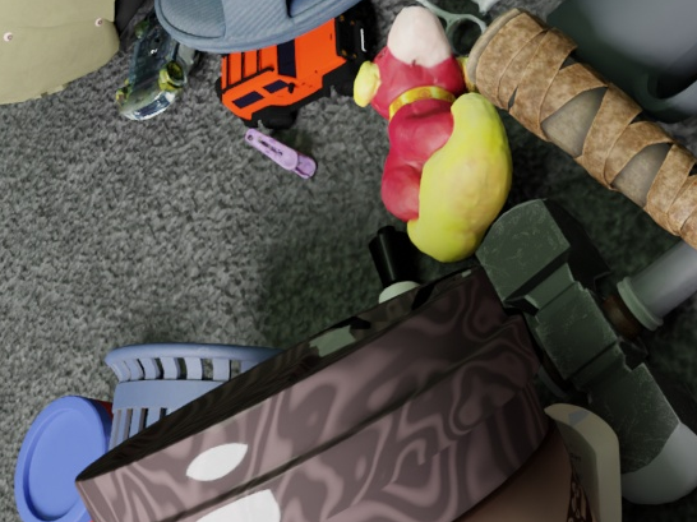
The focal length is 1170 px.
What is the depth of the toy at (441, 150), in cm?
60.6
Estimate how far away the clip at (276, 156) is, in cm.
70.3
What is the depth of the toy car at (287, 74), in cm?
70.2
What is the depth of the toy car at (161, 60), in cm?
79.0
